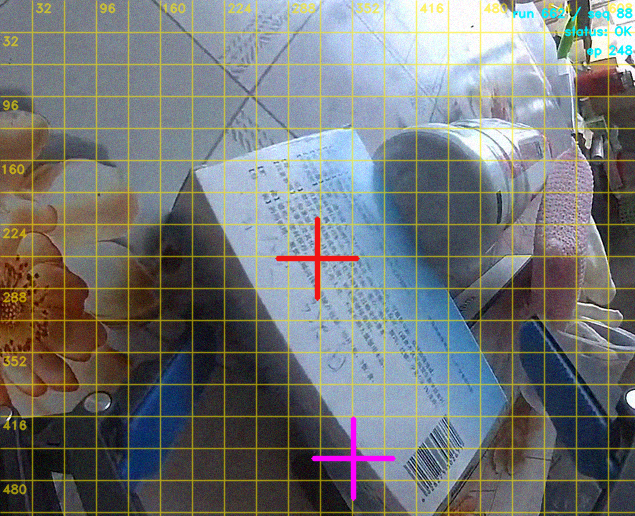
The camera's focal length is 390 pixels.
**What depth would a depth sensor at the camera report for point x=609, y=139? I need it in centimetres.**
92.0 cm

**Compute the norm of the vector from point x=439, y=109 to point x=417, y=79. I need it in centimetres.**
3.0 cm

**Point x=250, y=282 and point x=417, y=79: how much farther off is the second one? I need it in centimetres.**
14.6 cm

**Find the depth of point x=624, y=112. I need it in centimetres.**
96.3 cm

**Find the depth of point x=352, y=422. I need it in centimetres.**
10.3 cm

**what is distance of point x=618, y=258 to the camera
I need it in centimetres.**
114.3 cm

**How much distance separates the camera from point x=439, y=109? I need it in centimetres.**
26.0 cm

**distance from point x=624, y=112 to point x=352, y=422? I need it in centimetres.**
144.2 cm

